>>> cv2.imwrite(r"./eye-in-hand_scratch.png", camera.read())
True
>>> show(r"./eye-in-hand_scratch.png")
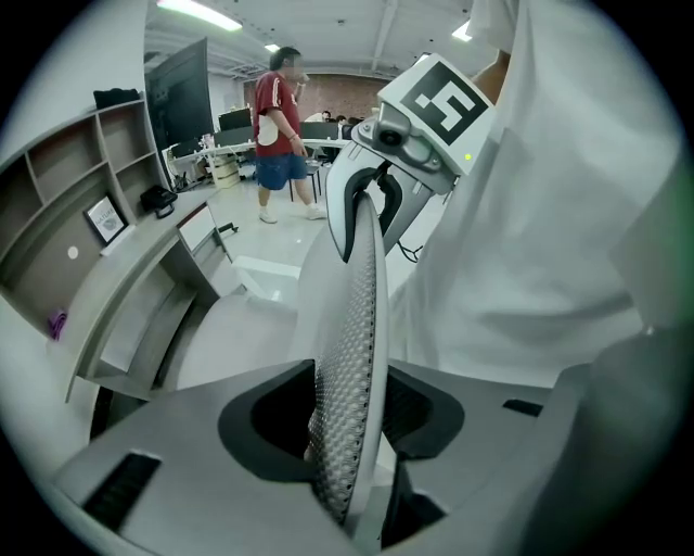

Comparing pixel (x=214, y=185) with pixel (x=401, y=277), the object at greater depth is pixel (x=214, y=185).
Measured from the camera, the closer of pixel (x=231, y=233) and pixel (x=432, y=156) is pixel (x=432, y=156).
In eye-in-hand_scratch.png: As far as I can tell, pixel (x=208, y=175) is 2.8 meters from the camera.
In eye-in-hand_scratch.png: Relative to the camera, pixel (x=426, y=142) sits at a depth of 0.1 meters.
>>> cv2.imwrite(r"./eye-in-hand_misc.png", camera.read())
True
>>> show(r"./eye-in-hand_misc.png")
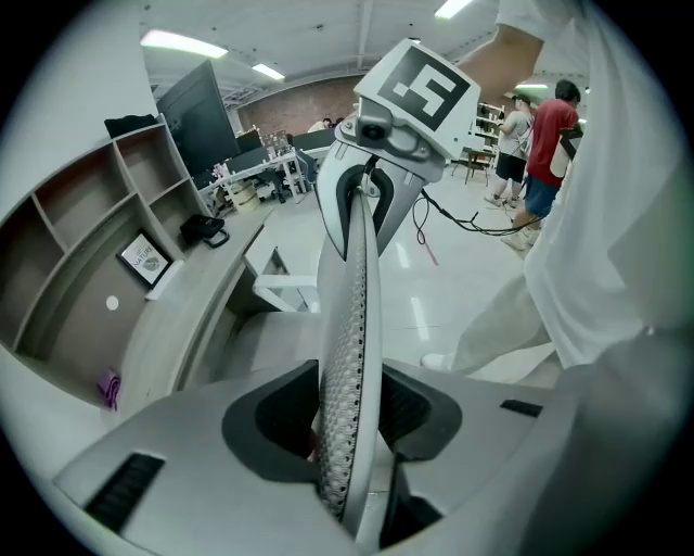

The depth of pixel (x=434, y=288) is 1.1 meters.
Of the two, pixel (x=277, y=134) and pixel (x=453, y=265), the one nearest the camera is pixel (x=453, y=265).
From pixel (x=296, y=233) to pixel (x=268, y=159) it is 1.4 meters.
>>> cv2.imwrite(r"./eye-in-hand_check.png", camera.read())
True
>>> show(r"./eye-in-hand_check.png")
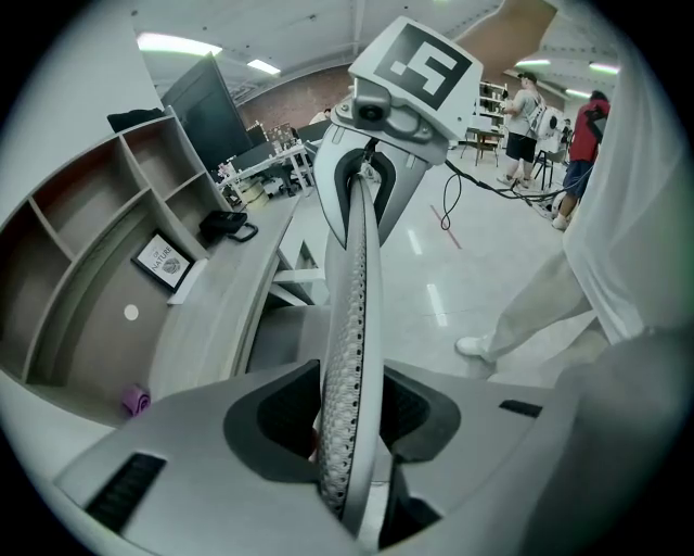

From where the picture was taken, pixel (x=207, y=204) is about 0.6 meters away.
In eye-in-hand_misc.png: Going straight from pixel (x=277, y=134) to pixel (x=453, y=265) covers 3.1 meters.
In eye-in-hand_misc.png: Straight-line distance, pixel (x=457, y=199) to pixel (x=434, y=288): 1.9 meters.
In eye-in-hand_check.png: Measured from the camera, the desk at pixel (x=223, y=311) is 0.3 meters away.
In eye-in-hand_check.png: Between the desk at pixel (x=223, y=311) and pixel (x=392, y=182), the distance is 0.4 meters.
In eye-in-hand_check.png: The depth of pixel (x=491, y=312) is 0.8 meters.
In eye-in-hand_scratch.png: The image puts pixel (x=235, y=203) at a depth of 2.1 meters.
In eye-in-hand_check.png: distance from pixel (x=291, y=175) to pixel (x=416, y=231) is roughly 2.6 meters
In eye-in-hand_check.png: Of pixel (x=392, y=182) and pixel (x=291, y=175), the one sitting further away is pixel (x=291, y=175).
